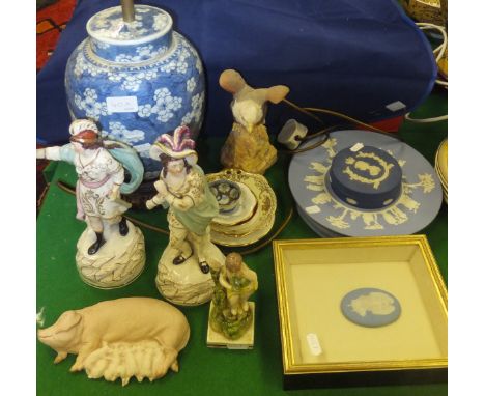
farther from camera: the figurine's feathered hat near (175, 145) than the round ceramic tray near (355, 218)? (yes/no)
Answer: No.
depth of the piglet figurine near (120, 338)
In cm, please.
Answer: 109 centimeters.
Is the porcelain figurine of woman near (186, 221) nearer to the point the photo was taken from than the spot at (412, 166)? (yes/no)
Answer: Yes.
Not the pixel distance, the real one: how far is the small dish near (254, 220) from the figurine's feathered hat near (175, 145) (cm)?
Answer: 28 centimeters.
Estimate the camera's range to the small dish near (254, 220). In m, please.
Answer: 1.23 meters.
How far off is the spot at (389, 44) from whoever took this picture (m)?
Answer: 1.36 meters.
